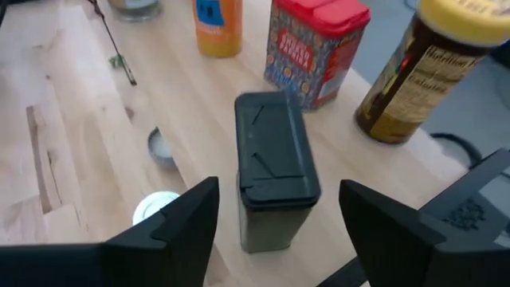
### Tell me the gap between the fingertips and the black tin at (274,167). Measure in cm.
Roughly 1.4 cm.

